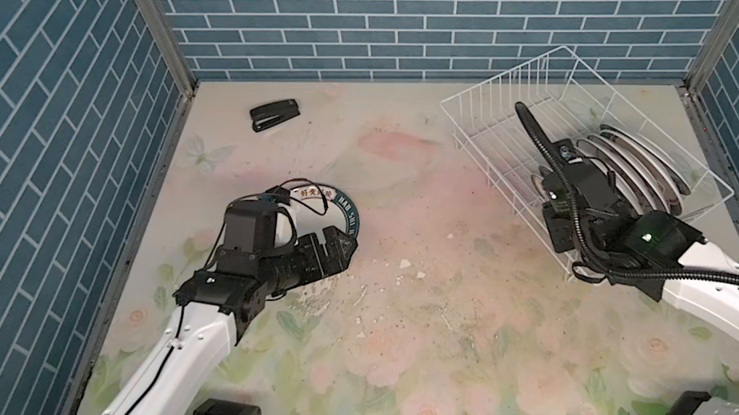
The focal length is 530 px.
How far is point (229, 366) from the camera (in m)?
0.84
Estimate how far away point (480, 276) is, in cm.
93.9
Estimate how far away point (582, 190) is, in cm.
58.2
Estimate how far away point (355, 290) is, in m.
0.92
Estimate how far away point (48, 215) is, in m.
0.81
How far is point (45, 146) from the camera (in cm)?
79.8
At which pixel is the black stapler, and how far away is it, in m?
(263, 116), 1.130 m
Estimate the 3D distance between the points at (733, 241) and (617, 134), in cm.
31.8
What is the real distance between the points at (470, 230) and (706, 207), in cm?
41.0
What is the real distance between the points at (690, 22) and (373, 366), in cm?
94.0
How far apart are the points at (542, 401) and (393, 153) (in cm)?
53.6
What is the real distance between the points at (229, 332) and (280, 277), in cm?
13.9
